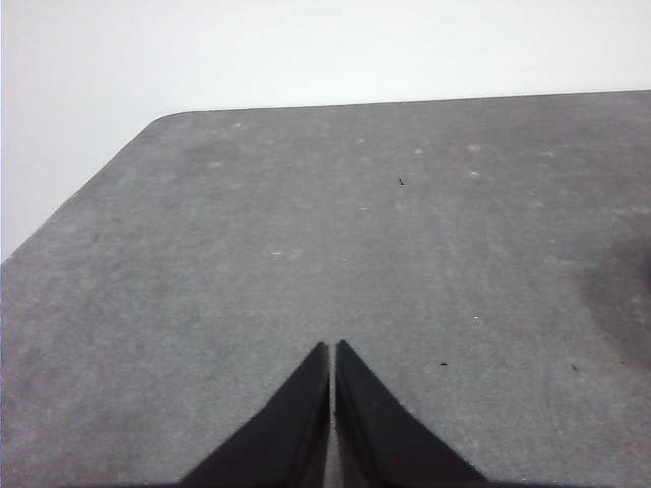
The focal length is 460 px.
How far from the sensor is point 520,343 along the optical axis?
0.279m

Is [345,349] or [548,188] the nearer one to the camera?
[345,349]

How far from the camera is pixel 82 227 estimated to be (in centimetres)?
42.1

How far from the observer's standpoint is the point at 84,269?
364mm

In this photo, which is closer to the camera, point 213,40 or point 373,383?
point 373,383

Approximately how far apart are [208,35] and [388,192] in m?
0.380

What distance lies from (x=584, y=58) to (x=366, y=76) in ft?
1.013

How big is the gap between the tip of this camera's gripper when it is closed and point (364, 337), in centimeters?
17.0

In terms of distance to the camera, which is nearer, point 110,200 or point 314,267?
point 314,267

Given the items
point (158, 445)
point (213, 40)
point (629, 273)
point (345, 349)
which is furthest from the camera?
point (213, 40)

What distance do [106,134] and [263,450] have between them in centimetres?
75.6

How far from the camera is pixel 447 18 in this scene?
2.060 ft

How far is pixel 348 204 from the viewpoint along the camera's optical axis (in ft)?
1.422

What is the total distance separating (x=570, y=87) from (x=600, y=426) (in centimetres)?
59.4

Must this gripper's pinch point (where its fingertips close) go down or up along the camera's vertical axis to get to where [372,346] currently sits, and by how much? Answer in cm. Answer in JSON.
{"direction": "down", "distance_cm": 3.3}

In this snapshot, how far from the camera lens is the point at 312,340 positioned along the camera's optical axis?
0.951 feet

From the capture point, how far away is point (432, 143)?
551 millimetres

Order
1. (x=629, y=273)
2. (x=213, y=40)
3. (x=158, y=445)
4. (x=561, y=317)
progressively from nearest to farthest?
(x=158, y=445), (x=561, y=317), (x=629, y=273), (x=213, y=40)

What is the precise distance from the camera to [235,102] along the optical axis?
0.690 meters

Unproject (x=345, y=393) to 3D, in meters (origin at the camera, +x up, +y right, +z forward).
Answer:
(-0.030, 0.002, 0.094)

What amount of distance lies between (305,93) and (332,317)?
1.530ft

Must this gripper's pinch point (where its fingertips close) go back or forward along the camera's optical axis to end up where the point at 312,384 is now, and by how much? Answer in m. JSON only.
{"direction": "back", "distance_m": 0.027}

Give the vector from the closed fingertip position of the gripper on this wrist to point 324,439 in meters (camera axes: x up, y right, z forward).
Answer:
(-0.016, -0.003, -0.015)

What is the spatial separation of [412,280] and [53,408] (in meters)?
0.235

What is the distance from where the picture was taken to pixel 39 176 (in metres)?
0.755

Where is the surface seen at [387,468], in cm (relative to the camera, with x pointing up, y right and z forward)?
(-3.3, 0.8, 6.9)

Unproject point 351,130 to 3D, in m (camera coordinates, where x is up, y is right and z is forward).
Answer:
(0.149, 0.024, 0.603)
